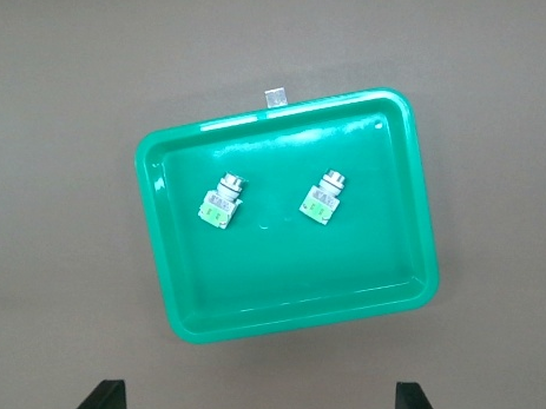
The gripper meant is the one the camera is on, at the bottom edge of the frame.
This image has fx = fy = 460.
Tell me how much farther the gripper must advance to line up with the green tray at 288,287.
Approximately 16.2 inches
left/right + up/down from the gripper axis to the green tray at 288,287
Right 0.2 inches and down 2.3 inches
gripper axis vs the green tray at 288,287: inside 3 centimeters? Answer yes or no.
No
